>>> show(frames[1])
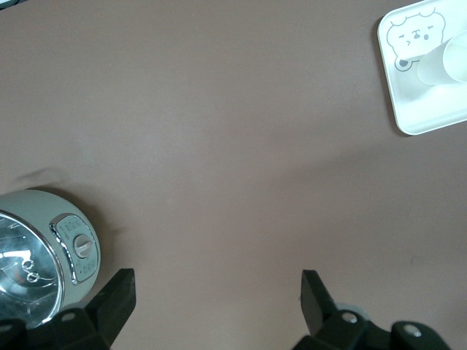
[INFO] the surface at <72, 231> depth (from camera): 47.3 cm
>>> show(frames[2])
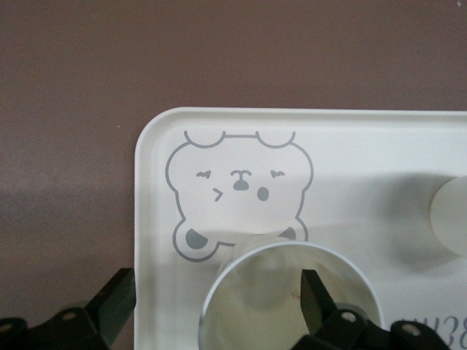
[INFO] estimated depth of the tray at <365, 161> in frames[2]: 20.6 cm
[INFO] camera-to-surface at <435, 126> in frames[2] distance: 21.1 cm
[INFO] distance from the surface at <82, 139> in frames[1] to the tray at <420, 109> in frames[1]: 63.5 cm
